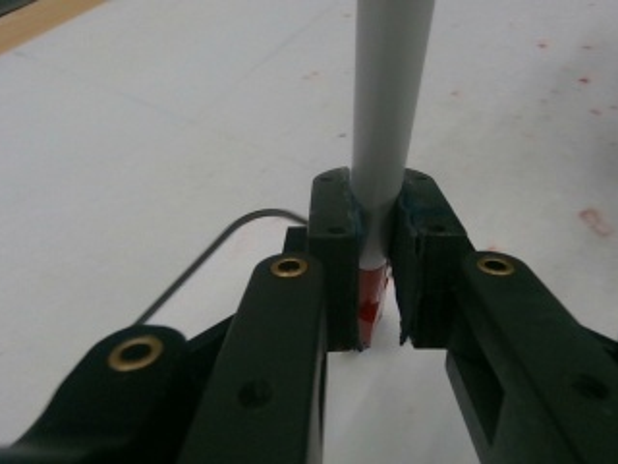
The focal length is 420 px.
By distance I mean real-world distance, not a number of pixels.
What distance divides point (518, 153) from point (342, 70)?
0.111 m

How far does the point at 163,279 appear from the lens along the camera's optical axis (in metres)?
0.165

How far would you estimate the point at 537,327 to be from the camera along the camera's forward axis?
0.058m

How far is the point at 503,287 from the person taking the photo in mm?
67

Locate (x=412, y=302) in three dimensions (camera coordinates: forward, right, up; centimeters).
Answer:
(8.3, 2.1, -1.4)

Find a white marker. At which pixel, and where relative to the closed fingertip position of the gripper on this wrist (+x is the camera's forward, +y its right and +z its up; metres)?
(387, 107), offset (-0.032, -0.001, 0.018)

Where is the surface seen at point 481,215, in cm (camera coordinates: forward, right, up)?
(16.8, 7.2, 0.7)

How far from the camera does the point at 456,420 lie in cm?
12.0

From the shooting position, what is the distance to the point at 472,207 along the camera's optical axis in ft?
0.562

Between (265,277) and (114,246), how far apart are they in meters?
0.124

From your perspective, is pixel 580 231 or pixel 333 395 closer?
pixel 333 395

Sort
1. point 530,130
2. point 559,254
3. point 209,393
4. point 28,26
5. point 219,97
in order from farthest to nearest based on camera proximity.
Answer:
point 28,26 → point 219,97 → point 530,130 → point 559,254 → point 209,393

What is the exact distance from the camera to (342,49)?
0.256 meters

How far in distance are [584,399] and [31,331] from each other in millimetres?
171

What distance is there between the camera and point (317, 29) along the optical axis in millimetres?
273

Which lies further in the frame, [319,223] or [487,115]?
[487,115]

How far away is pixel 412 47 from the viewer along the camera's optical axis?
0.067 metres

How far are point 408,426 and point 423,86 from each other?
0.177 m
